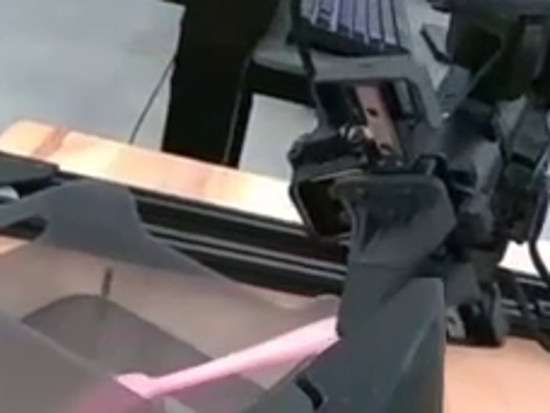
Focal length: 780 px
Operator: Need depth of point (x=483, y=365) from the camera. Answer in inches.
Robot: The depth is 22.3 in.
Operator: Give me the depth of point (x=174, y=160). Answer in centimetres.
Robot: It's roughly 75.0 cm from the lens.
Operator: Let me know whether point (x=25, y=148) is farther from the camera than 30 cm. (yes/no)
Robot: Yes.
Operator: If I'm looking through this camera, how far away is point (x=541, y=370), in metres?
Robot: Around 0.572 m.
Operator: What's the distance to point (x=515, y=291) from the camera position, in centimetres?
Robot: Point (x=515, y=291) sits about 62.4 cm away.
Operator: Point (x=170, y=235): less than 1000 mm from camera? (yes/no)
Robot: Yes.
